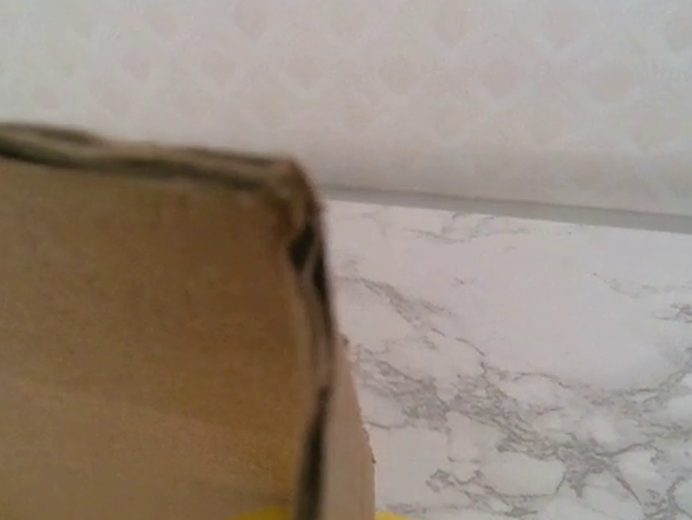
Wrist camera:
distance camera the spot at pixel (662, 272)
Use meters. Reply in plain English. Measured from the camera, the spot at pixel (662, 272) is 0.397m away.
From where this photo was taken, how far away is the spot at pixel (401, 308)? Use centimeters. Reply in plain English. The spot at pixel (401, 308) lies at roughly 39.4cm from the camera.
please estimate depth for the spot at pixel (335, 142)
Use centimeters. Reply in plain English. From the viewpoint of this photo, the spot at pixel (335, 142) is 47.1cm away.
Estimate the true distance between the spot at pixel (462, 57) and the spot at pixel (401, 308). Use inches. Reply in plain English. The estimated distance from the spot at pixel (401, 308) to the spot at pixel (462, 57) is 6.3in.
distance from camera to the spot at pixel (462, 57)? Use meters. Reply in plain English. The spot at pixel (462, 57) has a depth from the camera of 0.399m.
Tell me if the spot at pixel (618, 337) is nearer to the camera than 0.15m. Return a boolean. False
